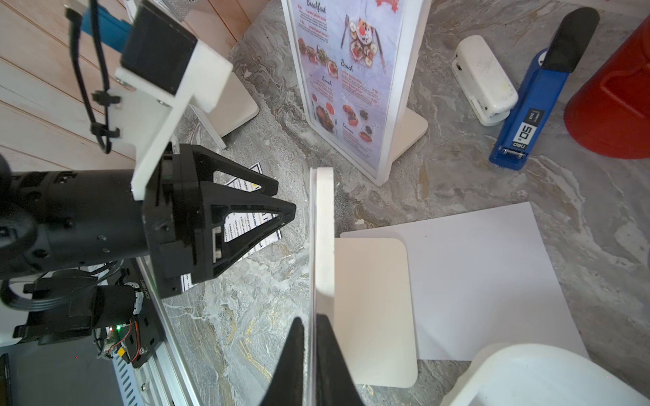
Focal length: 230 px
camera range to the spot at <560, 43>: 0.231 m
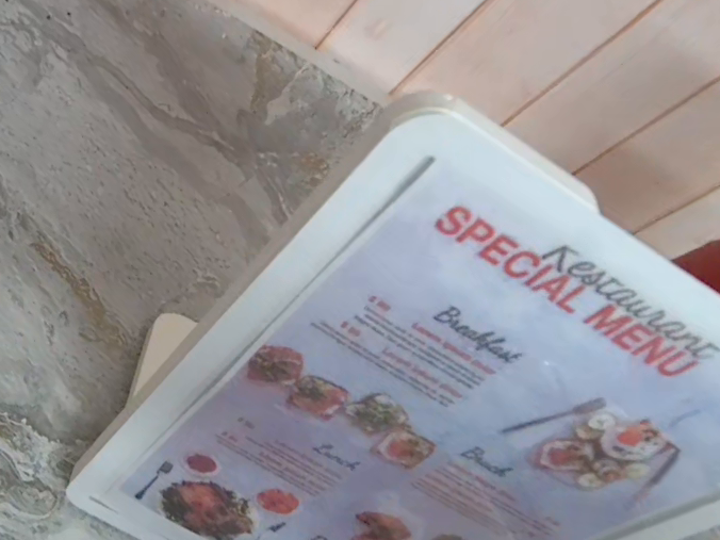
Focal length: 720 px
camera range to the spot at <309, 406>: 0.240 m
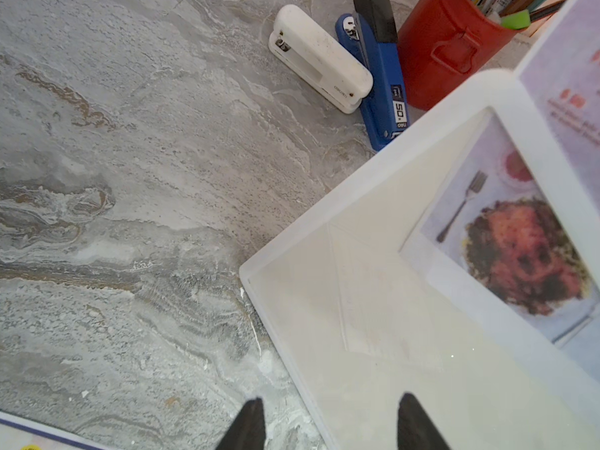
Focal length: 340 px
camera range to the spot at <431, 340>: 0.134 m
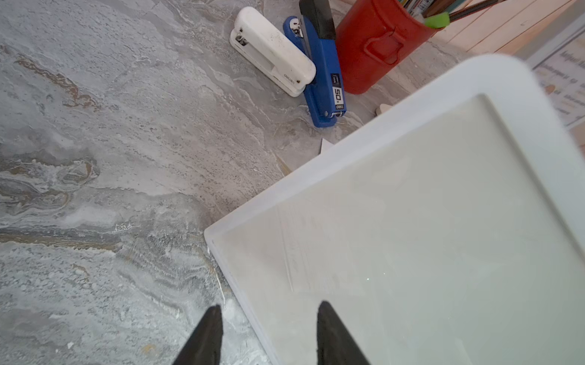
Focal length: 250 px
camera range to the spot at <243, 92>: 0.276 m
